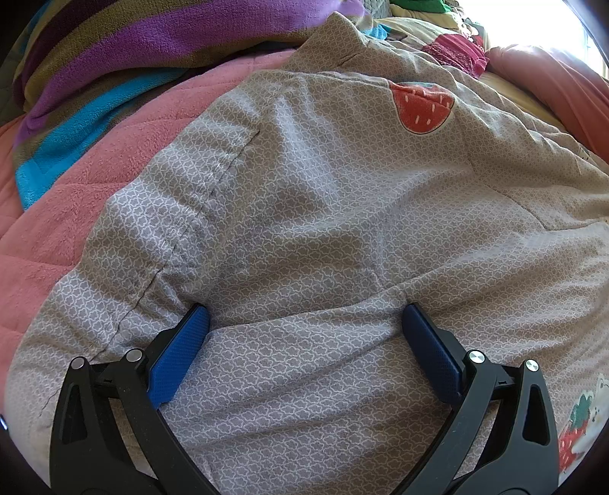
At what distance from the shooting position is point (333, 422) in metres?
0.070

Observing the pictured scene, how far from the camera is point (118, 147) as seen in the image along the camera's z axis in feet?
0.318

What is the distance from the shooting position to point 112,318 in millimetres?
72

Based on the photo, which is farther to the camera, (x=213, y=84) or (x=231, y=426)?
(x=213, y=84)

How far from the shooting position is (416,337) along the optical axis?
79mm

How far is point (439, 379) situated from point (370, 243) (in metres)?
0.063

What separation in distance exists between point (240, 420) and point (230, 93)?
165 mm

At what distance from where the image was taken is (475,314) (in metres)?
0.079

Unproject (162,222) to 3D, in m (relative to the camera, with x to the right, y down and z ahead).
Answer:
(-0.058, -0.009, 0.083)

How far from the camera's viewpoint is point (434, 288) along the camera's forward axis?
86mm

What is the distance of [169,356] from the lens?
6.5cm

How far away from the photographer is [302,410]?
2.74 inches

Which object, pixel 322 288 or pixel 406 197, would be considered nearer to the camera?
pixel 322 288

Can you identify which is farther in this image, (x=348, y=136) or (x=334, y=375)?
(x=348, y=136)

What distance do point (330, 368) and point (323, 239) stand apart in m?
0.051

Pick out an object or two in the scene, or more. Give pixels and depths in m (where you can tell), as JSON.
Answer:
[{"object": "garment", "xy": [324, 229], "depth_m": 0.099}, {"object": "small bear motif", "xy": [588, 419]}, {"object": "pink quilted bed cover", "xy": [69, 213]}]

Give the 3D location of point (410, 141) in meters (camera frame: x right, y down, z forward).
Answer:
(0.065, -0.061, 0.122)

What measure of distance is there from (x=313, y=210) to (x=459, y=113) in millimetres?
129
